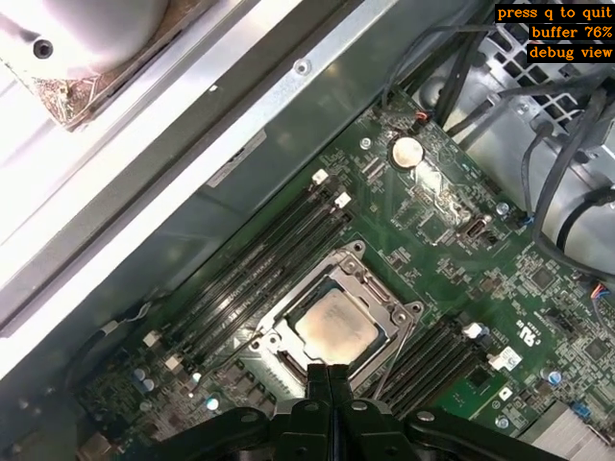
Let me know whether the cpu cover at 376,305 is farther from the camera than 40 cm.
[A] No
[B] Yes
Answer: A
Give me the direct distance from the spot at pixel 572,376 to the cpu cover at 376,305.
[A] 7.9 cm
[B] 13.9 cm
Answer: B
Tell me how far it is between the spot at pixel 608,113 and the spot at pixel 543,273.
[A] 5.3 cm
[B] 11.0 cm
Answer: B
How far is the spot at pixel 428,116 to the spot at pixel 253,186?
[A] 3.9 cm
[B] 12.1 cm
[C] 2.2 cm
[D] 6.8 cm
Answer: B
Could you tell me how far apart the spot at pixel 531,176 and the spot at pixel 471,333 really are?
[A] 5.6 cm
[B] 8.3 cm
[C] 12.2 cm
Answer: C
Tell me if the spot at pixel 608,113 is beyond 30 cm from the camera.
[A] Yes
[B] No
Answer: B
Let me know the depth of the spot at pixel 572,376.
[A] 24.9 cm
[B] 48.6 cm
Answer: A
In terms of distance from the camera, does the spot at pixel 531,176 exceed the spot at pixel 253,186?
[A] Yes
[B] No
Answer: A
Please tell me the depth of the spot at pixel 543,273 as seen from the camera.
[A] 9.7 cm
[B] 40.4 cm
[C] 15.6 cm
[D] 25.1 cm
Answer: D
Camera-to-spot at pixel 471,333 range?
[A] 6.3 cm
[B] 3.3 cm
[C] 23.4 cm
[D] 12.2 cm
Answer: C
